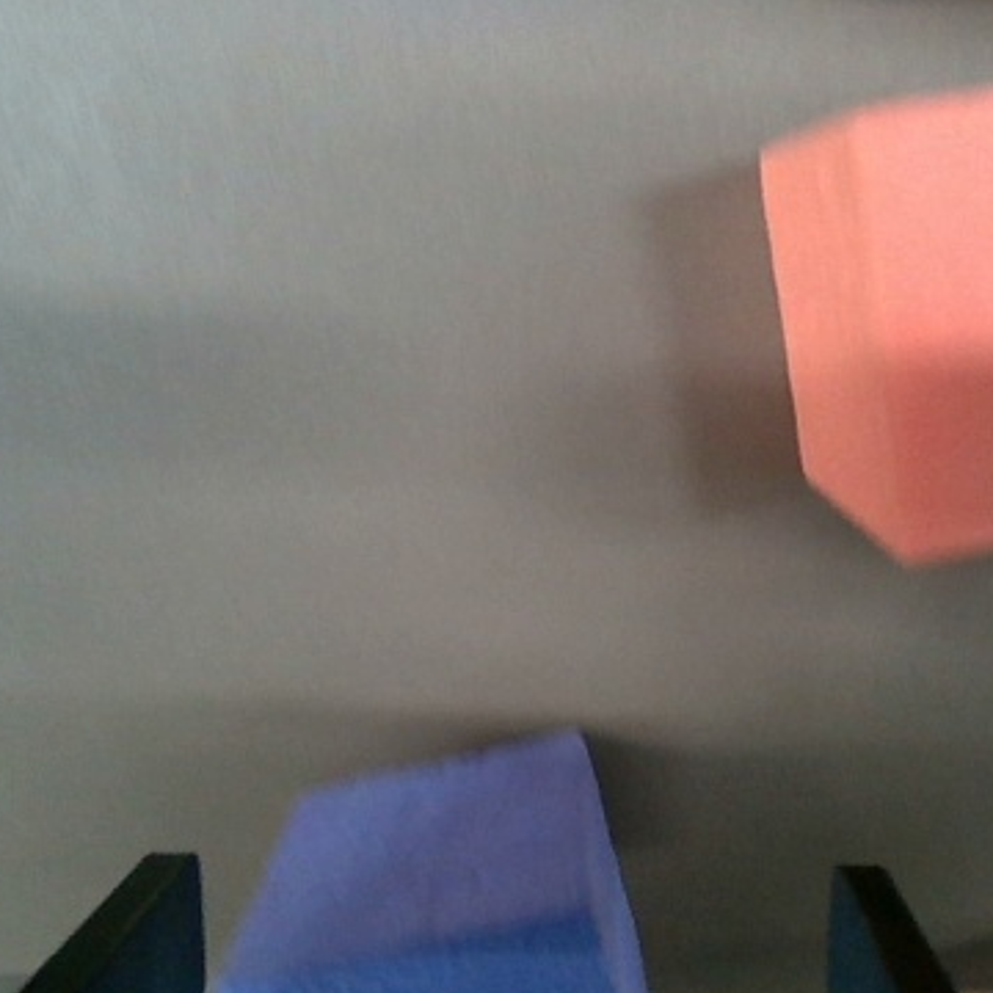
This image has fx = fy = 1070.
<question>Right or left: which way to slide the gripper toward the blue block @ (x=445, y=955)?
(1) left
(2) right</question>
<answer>(1) left</answer>
